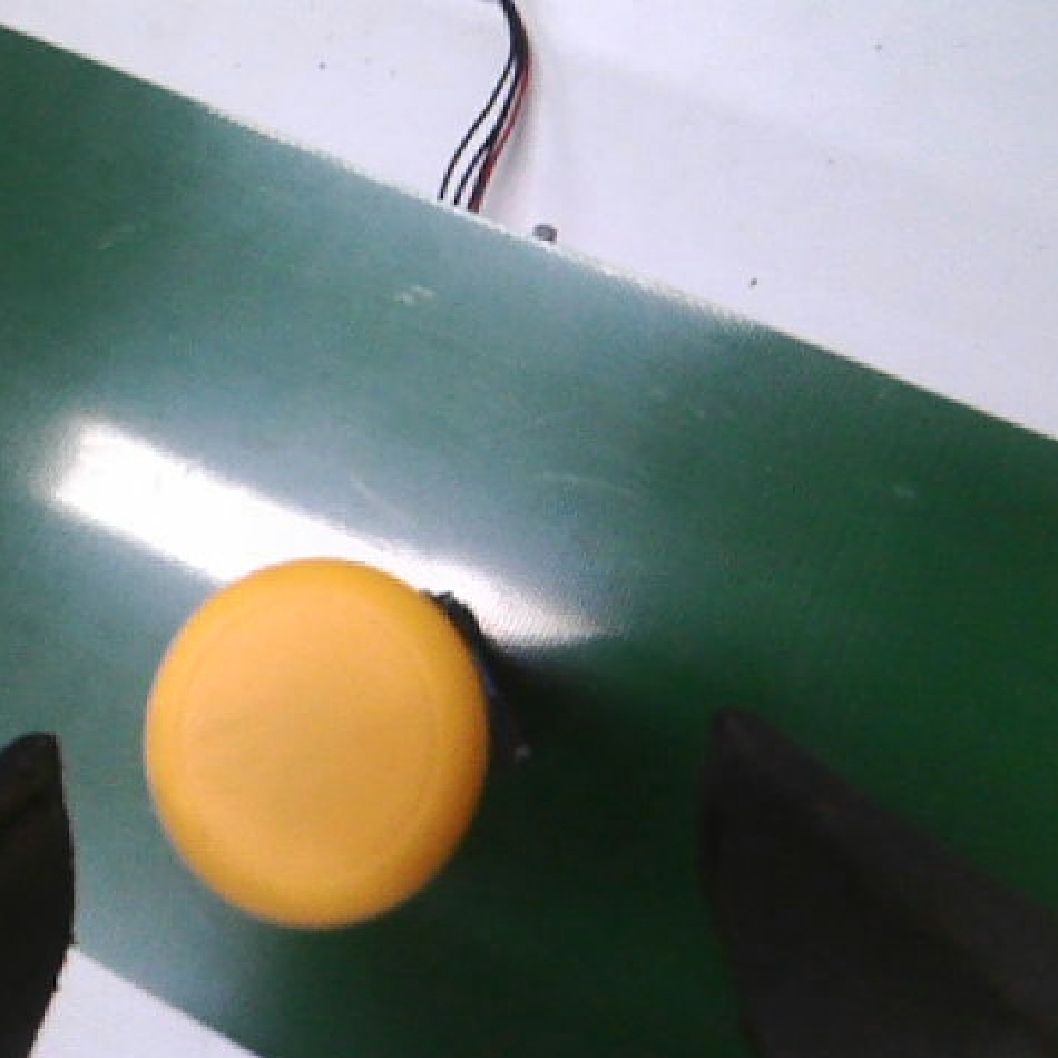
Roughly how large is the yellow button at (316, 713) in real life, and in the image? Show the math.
True size ≈ 4.1 cm
Opposite edges: (316, 560), (316, 925)
Size in pixels = 925 − 560 = 365 px
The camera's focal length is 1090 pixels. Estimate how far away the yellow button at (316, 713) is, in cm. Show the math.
Depth = focal length × true size / size in pixels = 1090 × 4.1 / 365 = 12.2 cm
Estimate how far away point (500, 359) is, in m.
0.197
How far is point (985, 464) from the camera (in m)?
0.180
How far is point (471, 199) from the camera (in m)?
0.268
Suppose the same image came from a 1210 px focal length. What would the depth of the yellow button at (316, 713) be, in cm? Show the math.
Depth = focal length × true size / size in pixels = 1210 × 4.1 / 365 = 13.6 cm
